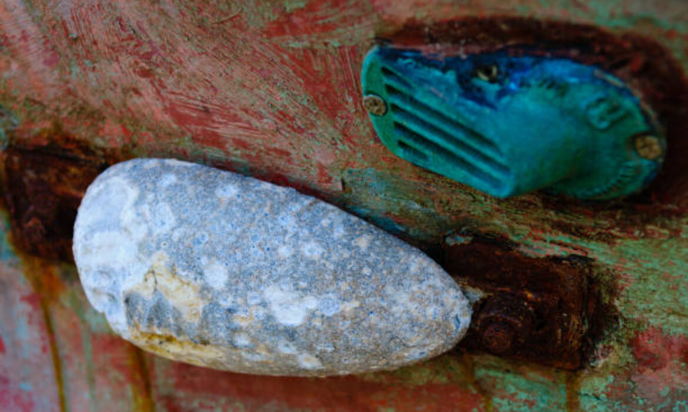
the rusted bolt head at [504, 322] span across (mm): 27
